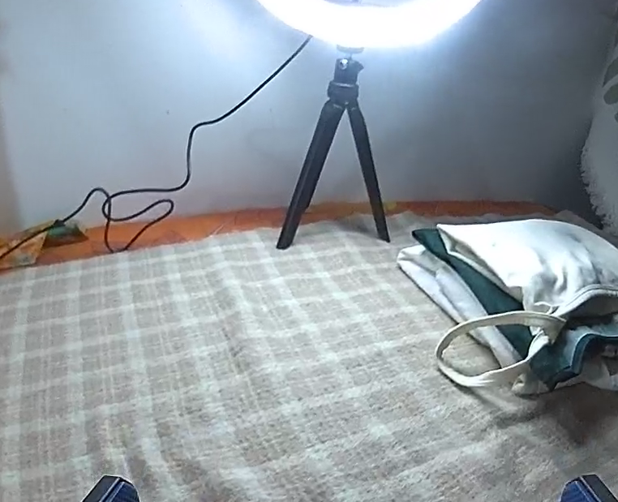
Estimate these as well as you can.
Looking at this photo, what's the depth of the spot at pixel (395, 307)? Answer: 436 millimetres
Quick one: depth of the spot at pixel (393, 381)? Answer: 349 millimetres
distance from camera to the spot at pixel (617, 449)? Answer: 293 millimetres
How far is it from the spot at pixel (393, 381) over to the spot at pixel (111, 18)? Answer: 445 millimetres
Estimate depth: the spot at pixel (109, 223). Answer: 552 millimetres
What's nearer the camera in this picture, the spot at pixel (111, 18) or the spot at pixel (257, 348)? Answer: the spot at pixel (257, 348)
